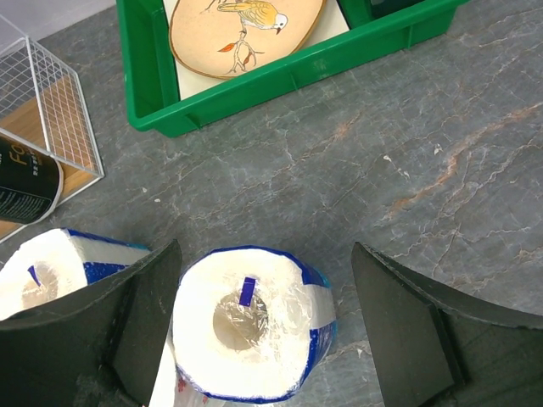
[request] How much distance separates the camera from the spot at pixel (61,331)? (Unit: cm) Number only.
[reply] 6.4
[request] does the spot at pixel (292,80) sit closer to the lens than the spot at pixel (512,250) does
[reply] No.
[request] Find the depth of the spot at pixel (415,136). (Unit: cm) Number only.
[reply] 33.1
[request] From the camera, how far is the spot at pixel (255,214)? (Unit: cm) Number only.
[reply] 36.0
